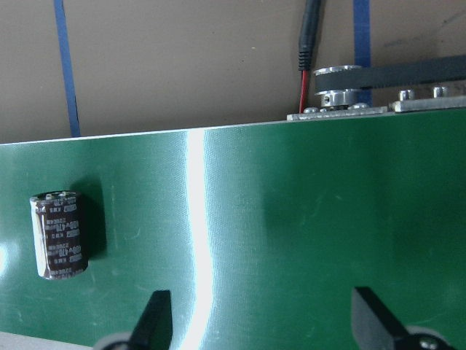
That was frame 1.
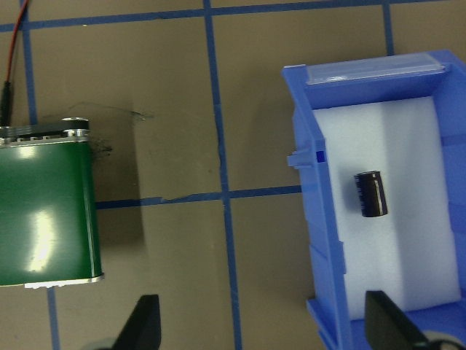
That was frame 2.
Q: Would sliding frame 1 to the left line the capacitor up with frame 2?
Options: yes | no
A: no
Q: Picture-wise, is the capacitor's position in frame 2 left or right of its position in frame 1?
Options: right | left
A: right
